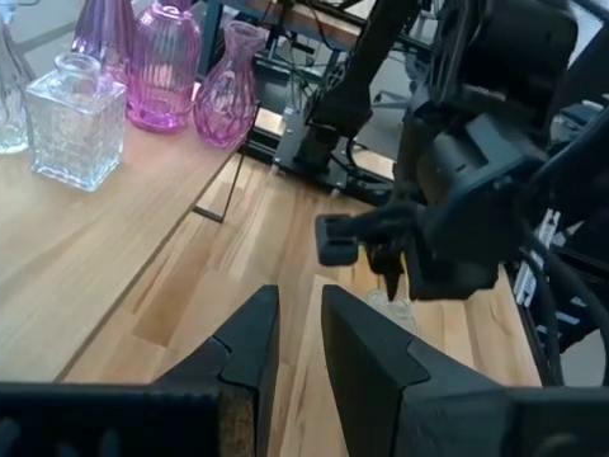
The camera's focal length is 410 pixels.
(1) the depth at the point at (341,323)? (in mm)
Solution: Depth: 84 mm.
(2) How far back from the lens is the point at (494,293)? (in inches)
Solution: Close to 25.6 in.
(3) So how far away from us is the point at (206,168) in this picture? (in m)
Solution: That's 0.380 m.
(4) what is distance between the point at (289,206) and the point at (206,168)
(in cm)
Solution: Somewhere around 25.8 cm.
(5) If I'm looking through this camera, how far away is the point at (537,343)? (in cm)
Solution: Roughly 60.1 cm from the viewpoint.
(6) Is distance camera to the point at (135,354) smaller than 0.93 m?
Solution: yep
